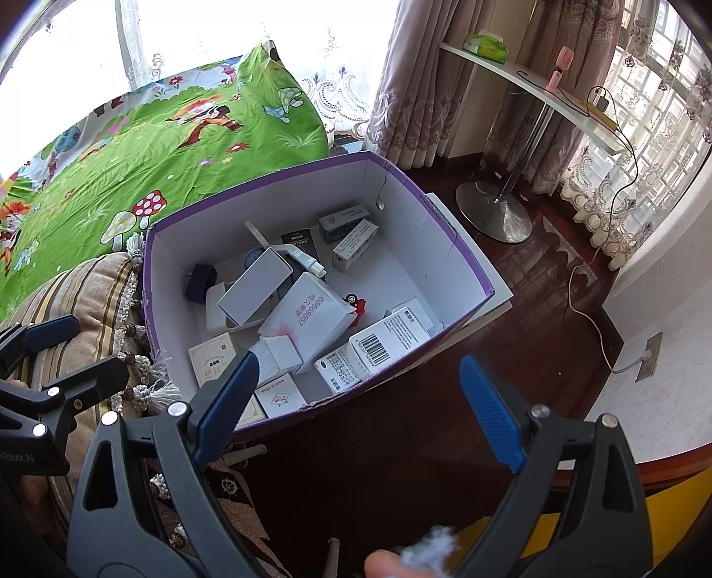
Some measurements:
What is the true length of the barcode carton at pixel column 391, row 338, not its size in pixels, in centimetres?
Answer:
The longest visible dimension of the barcode carton at pixel column 391, row 338 is 7.4 cm.
the barcode carton at pixel column 391, row 338, width
(in centimetres)
Answer:
The estimated width of the barcode carton at pixel column 391, row 338 is 4.0 cm.
From the box at pixel column 357, row 241, how far is the barcode carton at pixel column 391, row 338, in centimetres?
Answer:
The vector from the box at pixel column 357, row 241 to the barcode carton at pixel column 391, row 338 has a length of 15.5 cm.
